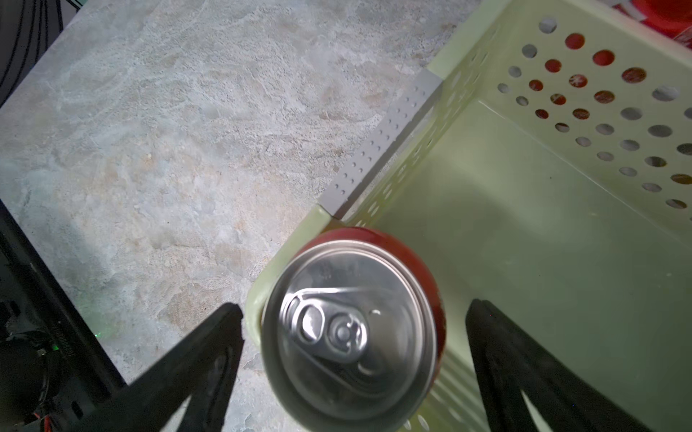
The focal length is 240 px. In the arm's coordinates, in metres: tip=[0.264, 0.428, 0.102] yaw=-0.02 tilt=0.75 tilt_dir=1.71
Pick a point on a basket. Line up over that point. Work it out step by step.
Basket: at (598, 123)
Spot straight below the gripper: (368, 322)
Error right in the picture ≈ 0.141 m
Error up in the picture ≈ 0.111 m
Picture right, in the arm's axes = (cos(yaw), sin(yaw)) = (cos(-0.02), sin(-0.02)) = (1.000, -0.020)
Picture up, in the arm's axes = (-sin(yaw), cos(yaw)) = (0.020, 1.000)
Move = error right × picture right + error up × picture up = 0.141 × (1.000, -0.020) + 0.111 × (0.020, 1.000) = (0.143, 0.108) m
Goal = tip + move = (0.264, 0.428) + (0.143, 0.108) = (0.407, 0.536) m
Length of the move = √(0.143² + 0.108²) = 0.179 m
Already lined up (within 0.02 m)? 0.179 ≥ 0.02, so no
